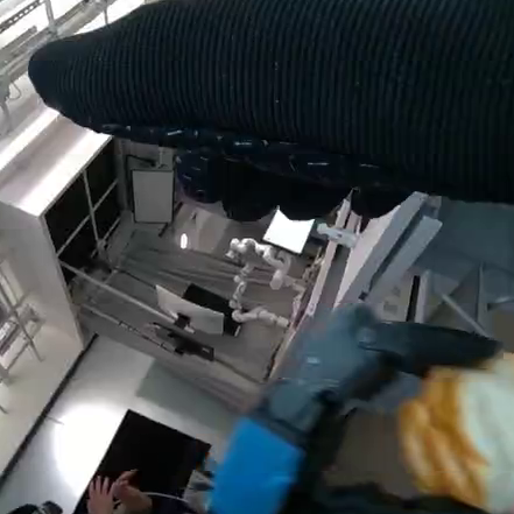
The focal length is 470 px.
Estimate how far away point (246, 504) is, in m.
0.162
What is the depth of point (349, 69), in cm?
9.8
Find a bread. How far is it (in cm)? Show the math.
Pixel: (491, 437)
Endpoints: (477, 369), (507, 512)
Apparent size = sqrt((507 - 477)^2 + (512 - 369)^2) = 146 px
Physical size: about 4.6 cm
Distance = focal length * physical size / apparent size = 470 * 4.6 / 146 = 14.8 cm
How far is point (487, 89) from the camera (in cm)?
8.9
